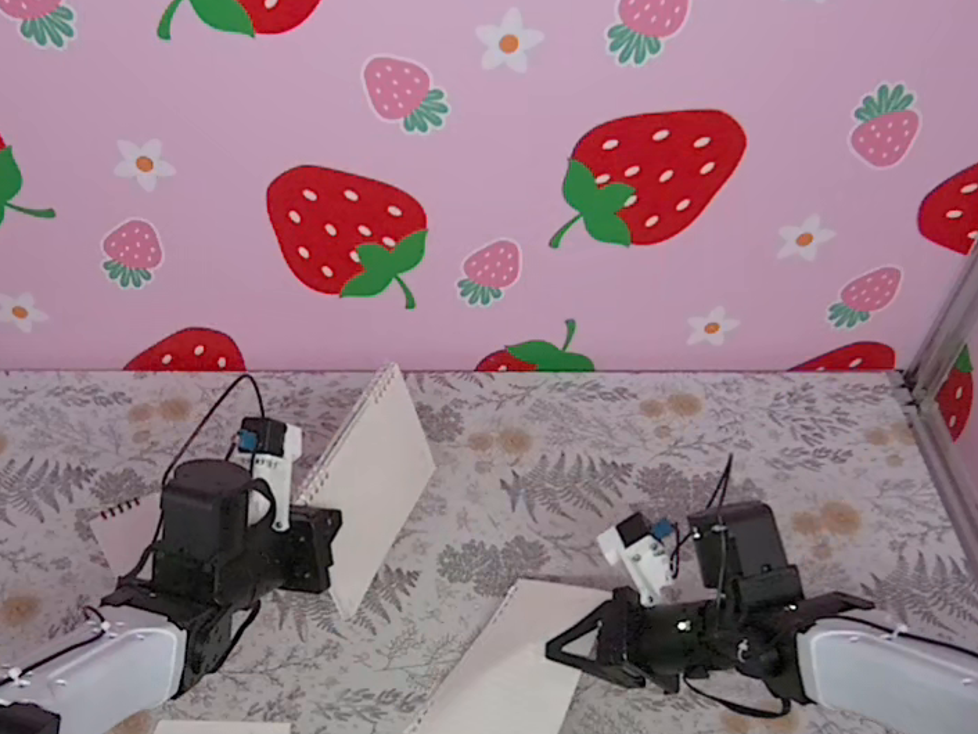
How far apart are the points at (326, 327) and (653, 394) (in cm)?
40.4
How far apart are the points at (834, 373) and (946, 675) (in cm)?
76.6
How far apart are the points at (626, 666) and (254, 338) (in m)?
0.644
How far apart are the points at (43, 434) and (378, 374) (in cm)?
44.2
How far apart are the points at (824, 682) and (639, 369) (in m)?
0.647
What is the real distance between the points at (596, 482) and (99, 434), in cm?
57.6
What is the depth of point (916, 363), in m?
1.255
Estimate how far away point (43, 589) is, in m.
1.046
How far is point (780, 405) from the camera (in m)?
1.216
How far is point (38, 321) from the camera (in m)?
1.210
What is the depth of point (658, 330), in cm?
122.8
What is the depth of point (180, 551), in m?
0.731
